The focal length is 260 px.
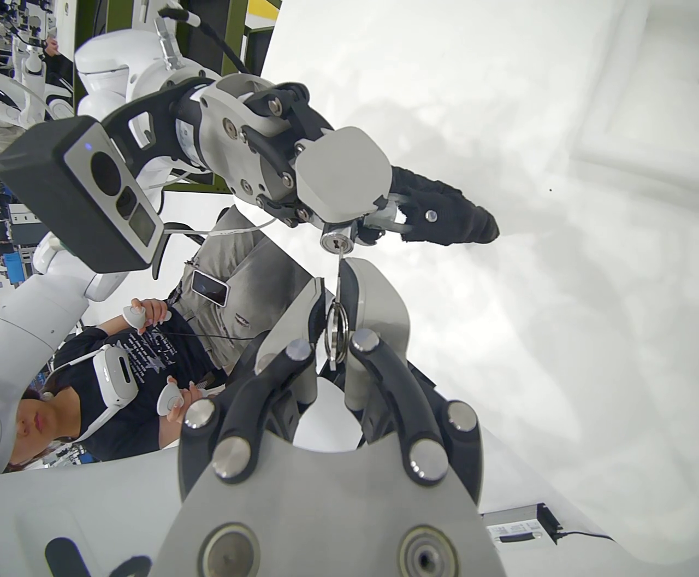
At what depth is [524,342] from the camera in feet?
1.09

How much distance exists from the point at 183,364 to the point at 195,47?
43.74 inches

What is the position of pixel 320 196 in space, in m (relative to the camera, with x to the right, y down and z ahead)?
(-0.009, -0.039, 0.123)

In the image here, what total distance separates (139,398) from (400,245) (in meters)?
0.77

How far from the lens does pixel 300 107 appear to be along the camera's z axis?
0.425 feet

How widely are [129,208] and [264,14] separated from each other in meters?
1.49

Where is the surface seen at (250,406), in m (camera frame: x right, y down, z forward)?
(-0.023, 0.033, 0.067)

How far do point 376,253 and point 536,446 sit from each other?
0.36m

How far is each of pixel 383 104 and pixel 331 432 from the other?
0.53m

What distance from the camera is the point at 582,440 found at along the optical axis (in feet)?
1.01

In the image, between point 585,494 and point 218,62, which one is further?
point 218,62

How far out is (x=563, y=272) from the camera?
29.4 cm

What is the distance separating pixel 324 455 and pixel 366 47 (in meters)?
0.51

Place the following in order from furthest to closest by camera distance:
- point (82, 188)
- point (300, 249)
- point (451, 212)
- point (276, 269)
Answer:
point (276, 269) > point (300, 249) > point (451, 212) > point (82, 188)

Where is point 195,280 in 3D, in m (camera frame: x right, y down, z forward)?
(-0.465, 0.004, 0.838)

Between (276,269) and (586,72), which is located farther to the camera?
(276,269)

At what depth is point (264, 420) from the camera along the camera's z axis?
0.215 ft

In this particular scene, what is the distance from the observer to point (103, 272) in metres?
0.13

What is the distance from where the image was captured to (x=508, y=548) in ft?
3.09

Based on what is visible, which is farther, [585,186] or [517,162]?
[517,162]

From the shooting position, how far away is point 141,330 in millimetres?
746

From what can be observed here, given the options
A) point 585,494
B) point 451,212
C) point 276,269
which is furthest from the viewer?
point 276,269

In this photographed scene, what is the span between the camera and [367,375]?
0.08 m
